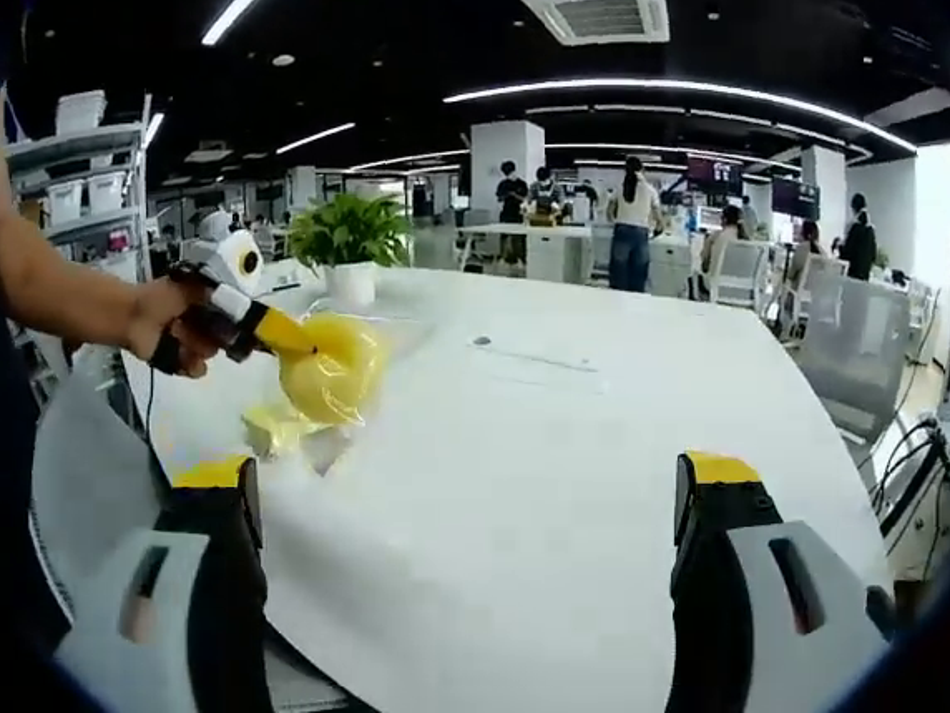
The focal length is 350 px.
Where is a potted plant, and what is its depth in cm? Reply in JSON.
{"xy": [352, 235], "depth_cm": 86.0}
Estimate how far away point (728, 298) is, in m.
2.04
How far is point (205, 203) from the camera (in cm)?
456.1
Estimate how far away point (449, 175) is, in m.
5.58
